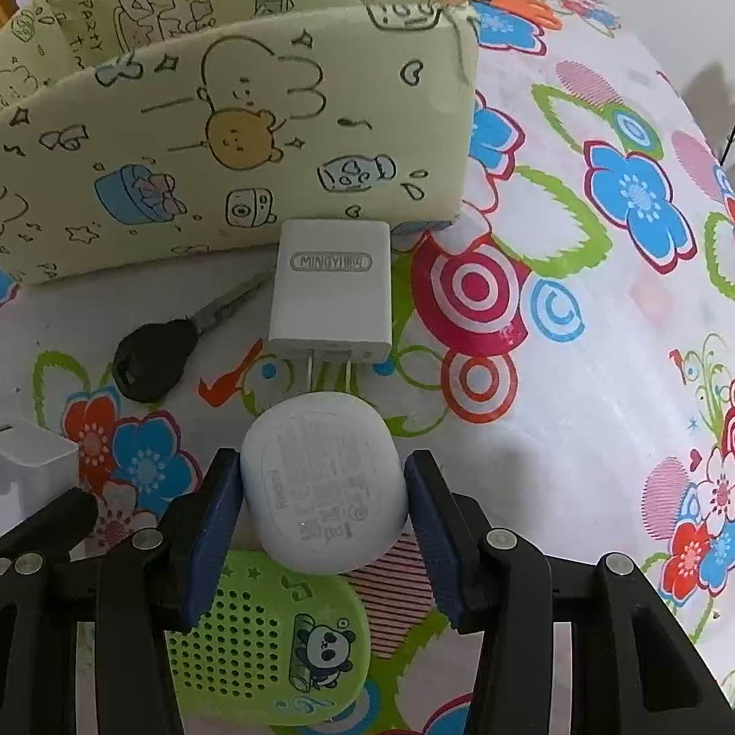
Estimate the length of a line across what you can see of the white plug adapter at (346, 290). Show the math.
Physical size ~ 3.8 cm
Edges: (274, 288), (390, 292)
Apparent size = sqrt((390 - 274)**2 + (292 - 288)**2) = 116 px
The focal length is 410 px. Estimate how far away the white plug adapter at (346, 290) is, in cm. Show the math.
Distance from the camera = focal length * physical size / apparent size = 410 * 3.8 / 116 = 13.4 cm
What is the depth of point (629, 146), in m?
0.174
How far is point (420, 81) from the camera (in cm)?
8.2
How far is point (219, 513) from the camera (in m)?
0.091
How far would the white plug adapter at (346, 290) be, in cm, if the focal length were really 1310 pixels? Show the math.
Distance from the camera = focal length * physical size / apparent size = 1310 * 3.8 / 116 = 42.9 cm
